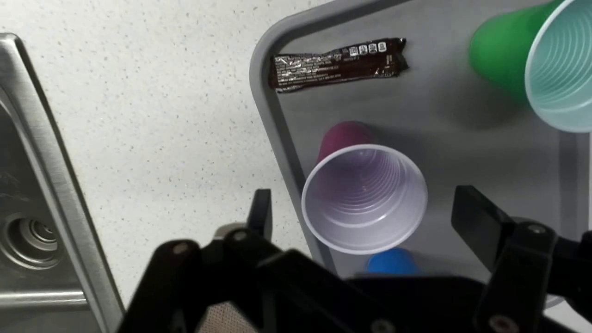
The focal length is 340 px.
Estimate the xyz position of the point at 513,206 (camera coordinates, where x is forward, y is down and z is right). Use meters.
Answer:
(0.375, 0.044, 0.237)

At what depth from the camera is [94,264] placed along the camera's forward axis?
0.42 metres

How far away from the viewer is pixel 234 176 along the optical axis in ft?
1.23

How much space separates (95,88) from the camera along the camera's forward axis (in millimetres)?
340

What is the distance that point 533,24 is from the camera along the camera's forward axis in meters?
0.21

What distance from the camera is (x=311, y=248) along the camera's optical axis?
40.4 cm

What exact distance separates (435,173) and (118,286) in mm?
411

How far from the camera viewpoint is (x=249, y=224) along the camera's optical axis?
12.8 centimetres

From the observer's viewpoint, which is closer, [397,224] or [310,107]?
[397,224]

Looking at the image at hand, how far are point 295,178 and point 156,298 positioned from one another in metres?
0.28

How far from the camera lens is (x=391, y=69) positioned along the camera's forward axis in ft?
1.02

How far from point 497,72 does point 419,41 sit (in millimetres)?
80

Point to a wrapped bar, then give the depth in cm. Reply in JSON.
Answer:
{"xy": [337, 65], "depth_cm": 31.2}

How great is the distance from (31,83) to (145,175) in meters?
0.14

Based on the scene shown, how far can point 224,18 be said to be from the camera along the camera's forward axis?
0.31 m

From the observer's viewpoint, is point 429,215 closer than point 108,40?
No

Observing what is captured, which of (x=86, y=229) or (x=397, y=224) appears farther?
(x=86, y=229)

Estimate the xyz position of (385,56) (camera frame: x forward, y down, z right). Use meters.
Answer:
(0.307, -0.100, 0.079)
